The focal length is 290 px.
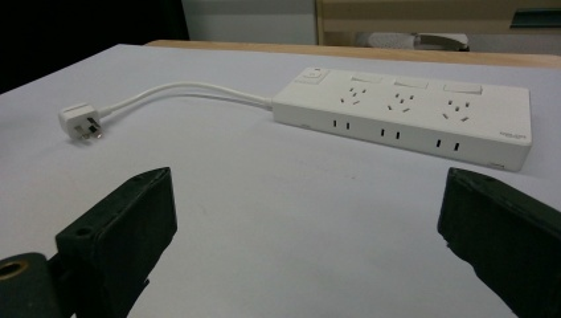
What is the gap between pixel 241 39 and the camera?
1.715 meters

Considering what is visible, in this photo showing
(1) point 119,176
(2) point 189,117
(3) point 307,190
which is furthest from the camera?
(2) point 189,117

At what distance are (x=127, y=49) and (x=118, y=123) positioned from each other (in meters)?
0.354

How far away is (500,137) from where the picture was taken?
0.665 feet

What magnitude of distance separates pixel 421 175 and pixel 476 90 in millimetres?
101

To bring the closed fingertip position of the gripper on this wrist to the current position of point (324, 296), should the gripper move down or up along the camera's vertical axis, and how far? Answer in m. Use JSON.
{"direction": "down", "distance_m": 0.069}

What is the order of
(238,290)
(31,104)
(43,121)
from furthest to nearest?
1. (31,104)
2. (43,121)
3. (238,290)

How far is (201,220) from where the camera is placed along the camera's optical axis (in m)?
0.212

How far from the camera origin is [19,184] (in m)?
0.280

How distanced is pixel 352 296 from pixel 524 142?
0.523 ft

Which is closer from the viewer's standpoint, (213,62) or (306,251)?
(306,251)

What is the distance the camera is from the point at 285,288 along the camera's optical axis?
0.539 ft

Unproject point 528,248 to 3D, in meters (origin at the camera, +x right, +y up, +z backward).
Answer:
(0.056, -0.020, -0.064)

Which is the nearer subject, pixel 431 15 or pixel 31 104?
pixel 31 104

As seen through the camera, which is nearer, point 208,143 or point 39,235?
point 39,235

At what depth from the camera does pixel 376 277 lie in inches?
6.37

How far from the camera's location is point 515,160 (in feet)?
0.668

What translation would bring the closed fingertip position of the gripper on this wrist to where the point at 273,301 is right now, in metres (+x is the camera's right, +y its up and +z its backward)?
(-0.013, -0.073, -0.047)

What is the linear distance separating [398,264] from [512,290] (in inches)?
4.04

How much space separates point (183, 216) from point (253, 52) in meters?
0.346

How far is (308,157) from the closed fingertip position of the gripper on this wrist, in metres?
0.141

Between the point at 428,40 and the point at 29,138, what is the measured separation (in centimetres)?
178.9

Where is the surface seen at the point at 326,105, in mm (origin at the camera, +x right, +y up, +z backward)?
(43, 50, -269)

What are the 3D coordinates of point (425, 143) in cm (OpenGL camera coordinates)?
(11.7, 1.2, -23.2)

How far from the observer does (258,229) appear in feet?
0.652

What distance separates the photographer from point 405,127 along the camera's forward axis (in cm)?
23.3

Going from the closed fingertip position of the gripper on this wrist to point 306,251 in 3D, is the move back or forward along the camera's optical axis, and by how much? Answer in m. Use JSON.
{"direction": "forward", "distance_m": 0.069}
